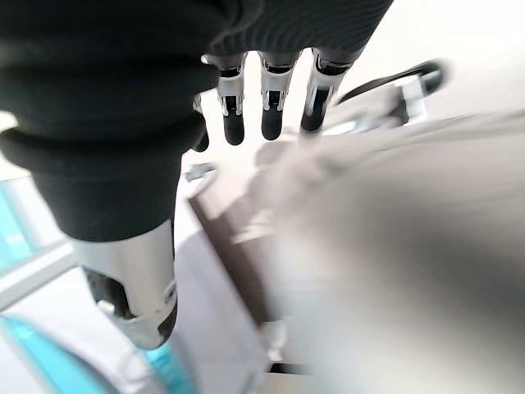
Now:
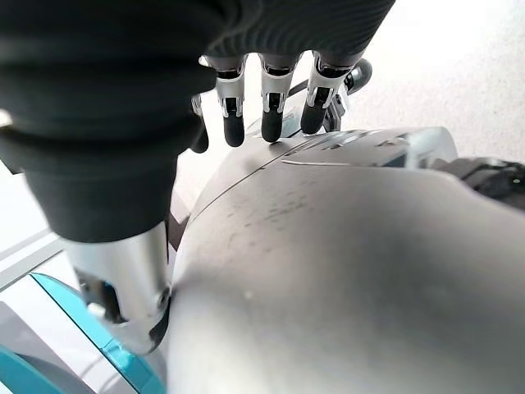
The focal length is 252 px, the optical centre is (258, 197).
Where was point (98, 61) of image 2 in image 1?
on the gripper
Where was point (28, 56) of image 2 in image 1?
on the gripper
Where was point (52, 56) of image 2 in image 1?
on the gripper
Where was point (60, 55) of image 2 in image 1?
on the gripper
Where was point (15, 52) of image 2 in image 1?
on the gripper
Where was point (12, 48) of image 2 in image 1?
on the gripper
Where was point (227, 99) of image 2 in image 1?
on the gripper
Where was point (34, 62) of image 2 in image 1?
on the gripper
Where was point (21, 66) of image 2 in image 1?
on the gripper
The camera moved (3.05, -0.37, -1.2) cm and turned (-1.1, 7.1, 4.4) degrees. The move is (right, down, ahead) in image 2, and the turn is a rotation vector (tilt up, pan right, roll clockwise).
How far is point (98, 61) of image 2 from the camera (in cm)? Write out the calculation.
In image 1: it moves with the camera, so can't triangulate
Depth ~ 4.2 cm
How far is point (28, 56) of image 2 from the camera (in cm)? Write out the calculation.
In image 1: it moves with the camera, so can't triangulate
Depth ~ 4.0 cm
